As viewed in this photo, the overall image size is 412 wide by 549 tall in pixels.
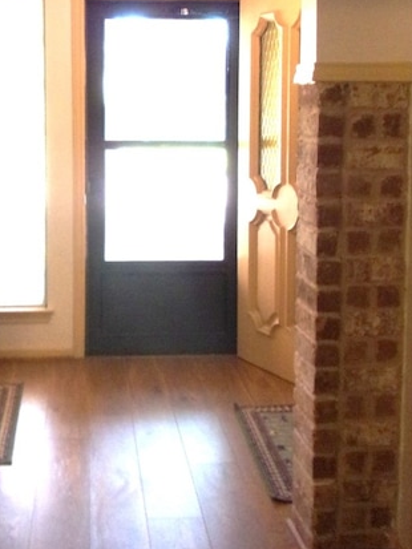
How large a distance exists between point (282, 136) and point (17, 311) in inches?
71.3

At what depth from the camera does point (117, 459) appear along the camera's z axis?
3449mm

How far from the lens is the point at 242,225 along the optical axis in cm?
461

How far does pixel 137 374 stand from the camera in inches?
177

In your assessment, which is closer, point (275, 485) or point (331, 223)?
point (331, 223)

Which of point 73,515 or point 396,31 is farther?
point 73,515

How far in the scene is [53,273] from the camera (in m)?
4.58

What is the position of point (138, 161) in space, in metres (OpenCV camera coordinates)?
(-0.39, -0.66, 4.64)

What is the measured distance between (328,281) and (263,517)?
3.18 feet

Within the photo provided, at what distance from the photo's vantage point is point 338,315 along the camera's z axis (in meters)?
2.60

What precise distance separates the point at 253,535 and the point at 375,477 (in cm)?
48

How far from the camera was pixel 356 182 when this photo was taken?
2.52 metres

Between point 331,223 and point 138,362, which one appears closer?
point 331,223

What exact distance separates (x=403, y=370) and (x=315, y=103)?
0.90 metres

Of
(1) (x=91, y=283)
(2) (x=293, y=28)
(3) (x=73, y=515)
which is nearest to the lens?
(3) (x=73, y=515)

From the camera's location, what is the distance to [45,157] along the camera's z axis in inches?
175

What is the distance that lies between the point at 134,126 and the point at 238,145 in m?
0.61

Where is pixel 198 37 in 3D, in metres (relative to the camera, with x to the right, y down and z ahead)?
(-0.04, -1.37, 4.52)

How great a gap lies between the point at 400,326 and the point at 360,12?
99 centimetres

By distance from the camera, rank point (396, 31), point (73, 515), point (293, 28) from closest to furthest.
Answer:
point (396, 31) → point (73, 515) → point (293, 28)

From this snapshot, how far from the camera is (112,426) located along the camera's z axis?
12.4 ft

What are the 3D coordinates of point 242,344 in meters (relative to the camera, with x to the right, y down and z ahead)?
(0.21, 0.40, 4.80)

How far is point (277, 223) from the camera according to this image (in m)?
4.28
